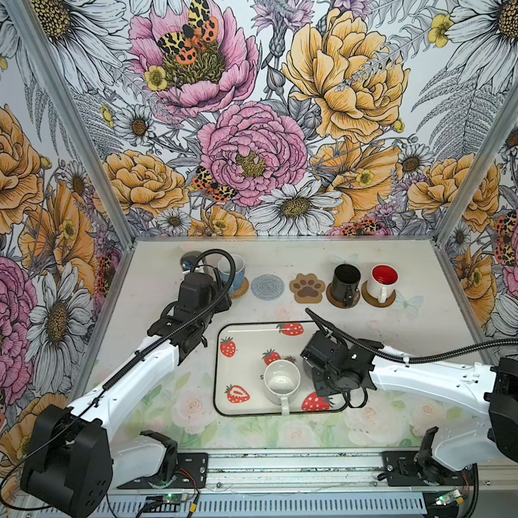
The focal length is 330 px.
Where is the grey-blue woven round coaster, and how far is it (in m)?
(265, 287), 1.094 m
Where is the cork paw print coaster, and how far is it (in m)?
(307, 289), 1.098 m
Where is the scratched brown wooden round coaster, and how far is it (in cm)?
(329, 290), 107.5 cm
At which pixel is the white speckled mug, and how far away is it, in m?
(282, 378), 0.879 m
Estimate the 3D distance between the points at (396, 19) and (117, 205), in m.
0.990
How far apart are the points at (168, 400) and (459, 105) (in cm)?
113.4
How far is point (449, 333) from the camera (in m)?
0.999
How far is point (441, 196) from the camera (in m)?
1.155
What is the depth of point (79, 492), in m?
0.400
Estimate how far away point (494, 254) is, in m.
0.996
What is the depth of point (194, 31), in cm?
78.9
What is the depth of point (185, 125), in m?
0.955
